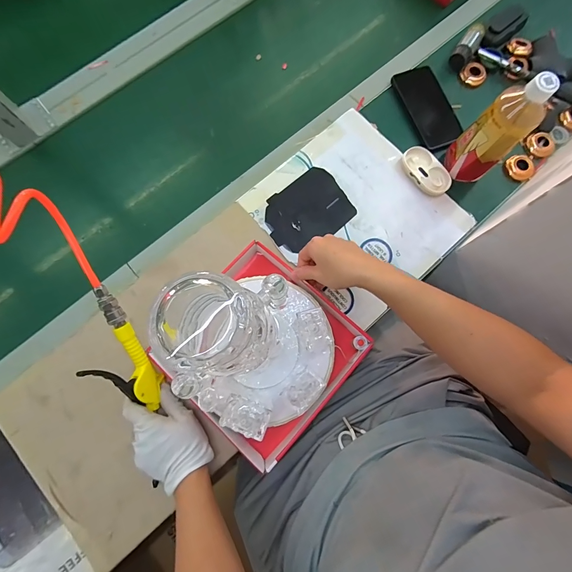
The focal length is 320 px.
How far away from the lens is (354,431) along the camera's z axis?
41.8cm

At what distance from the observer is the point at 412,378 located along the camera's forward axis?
435 millimetres

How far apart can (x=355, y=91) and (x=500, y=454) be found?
62.0 cm

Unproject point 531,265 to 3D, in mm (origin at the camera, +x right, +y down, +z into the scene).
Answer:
(329, -27, 425)

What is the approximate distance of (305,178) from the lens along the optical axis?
0.566 metres

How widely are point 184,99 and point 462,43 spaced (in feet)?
1.733

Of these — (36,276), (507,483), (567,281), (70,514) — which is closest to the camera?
(507,483)

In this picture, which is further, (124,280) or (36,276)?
(36,276)

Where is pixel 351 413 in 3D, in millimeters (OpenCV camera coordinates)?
(92, 178, 445)

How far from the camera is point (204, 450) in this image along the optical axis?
439 mm

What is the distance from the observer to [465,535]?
271 mm

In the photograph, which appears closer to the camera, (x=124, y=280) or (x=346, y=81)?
(x=124, y=280)

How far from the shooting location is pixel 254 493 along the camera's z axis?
490 millimetres

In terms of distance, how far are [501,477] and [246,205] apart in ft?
1.624

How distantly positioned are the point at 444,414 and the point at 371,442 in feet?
0.325

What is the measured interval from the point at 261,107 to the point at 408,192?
0.325 meters

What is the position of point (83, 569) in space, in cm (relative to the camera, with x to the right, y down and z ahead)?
(-27.6, 38.7, 43.4)

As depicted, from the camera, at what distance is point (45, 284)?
1.096m

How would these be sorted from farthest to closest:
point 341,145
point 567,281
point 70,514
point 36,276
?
point 36,276 → point 341,145 → point 70,514 → point 567,281

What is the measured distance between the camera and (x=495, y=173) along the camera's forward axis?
0.559 meters

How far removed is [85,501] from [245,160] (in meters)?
0.612

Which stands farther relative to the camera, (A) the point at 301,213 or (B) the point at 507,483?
(A) the point at 301,213

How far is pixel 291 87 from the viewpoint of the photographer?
0.622m
